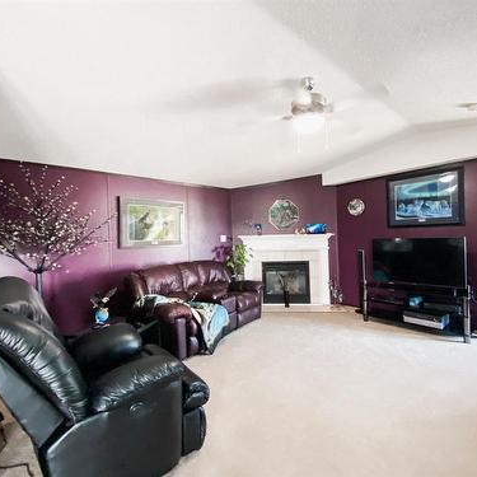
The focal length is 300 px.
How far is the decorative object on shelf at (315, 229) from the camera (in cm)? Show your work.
Endpoints: (304, 228), (326, 228)
True span ≈ 40.2 cm
Span in the image = 326 - 304 = 22 px
Depth = focal length × true span / span in the image = 300 × 40.2 / 22 = 548.2 cm
